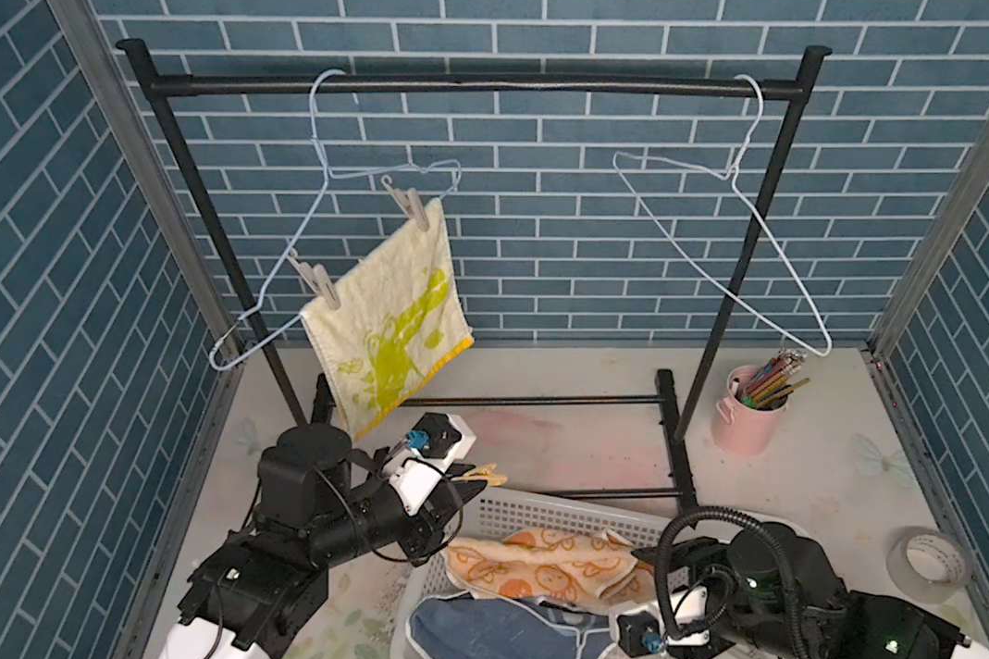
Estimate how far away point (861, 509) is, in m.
1.035
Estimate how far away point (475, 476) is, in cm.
69.0
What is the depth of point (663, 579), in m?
0.526
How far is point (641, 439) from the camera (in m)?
1.104
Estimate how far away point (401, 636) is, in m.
0.790
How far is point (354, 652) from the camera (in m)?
0.884
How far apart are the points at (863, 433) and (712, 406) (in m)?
0.275
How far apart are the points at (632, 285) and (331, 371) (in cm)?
58.1
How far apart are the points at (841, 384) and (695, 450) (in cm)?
32.1
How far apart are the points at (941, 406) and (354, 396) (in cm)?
92.7
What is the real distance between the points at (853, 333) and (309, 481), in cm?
109.1
